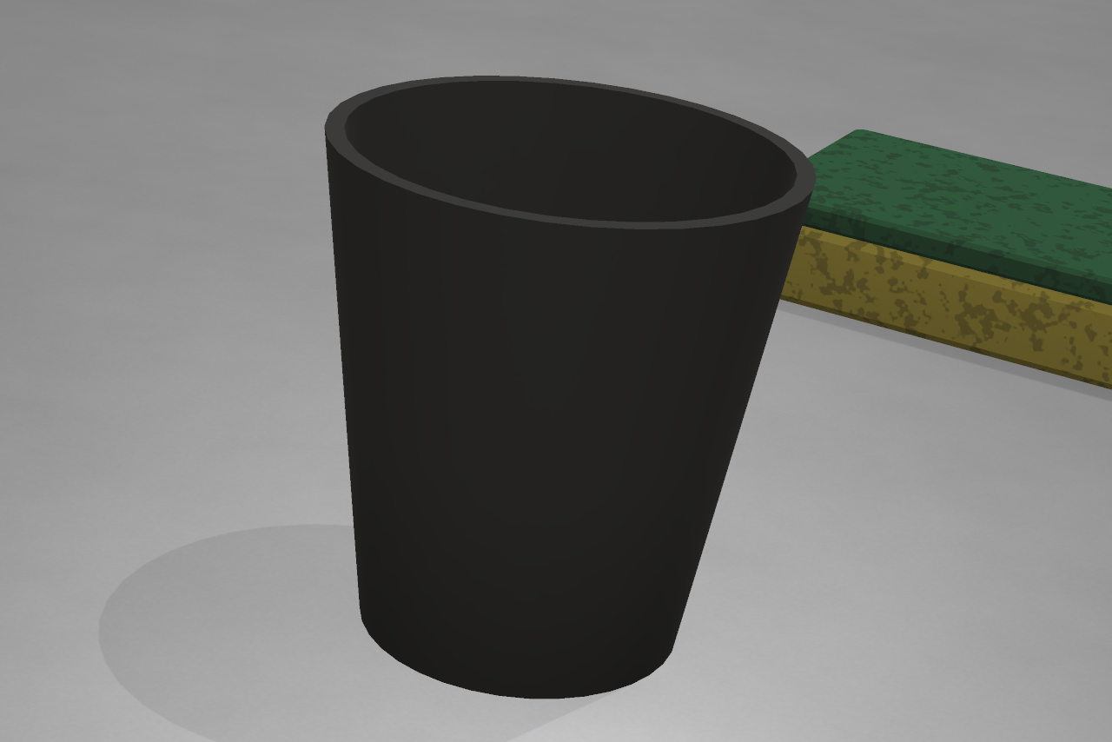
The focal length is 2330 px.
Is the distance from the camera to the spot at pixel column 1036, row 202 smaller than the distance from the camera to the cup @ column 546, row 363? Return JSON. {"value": false}
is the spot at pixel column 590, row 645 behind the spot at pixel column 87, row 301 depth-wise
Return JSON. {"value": false}
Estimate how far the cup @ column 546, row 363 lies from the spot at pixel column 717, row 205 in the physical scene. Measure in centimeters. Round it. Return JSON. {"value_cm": 6}
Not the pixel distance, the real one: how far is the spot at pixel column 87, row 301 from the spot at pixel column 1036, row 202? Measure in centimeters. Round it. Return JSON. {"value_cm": 22}
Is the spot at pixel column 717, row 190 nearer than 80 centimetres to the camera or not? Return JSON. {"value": true}
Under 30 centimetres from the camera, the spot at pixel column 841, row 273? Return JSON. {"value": false}
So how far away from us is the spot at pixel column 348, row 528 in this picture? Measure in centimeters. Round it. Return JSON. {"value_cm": 41}
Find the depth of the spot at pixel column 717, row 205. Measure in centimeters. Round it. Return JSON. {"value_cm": 38}
